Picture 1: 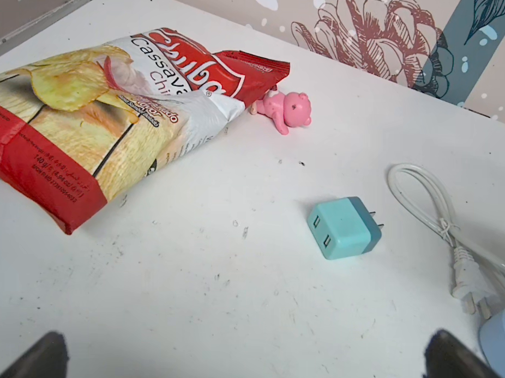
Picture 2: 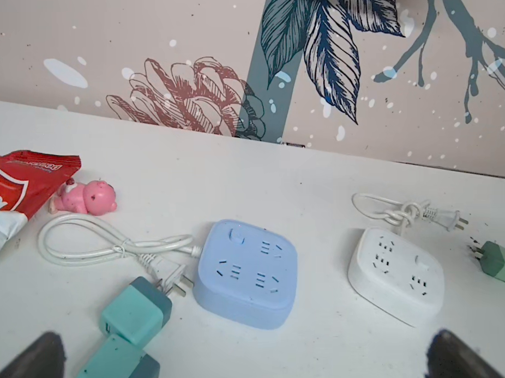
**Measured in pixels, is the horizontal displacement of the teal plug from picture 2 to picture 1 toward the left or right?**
right

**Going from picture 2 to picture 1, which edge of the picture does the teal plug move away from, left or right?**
left

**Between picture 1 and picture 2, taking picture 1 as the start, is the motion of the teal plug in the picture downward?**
yes

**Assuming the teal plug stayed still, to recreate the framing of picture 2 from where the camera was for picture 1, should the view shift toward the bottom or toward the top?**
toward the top

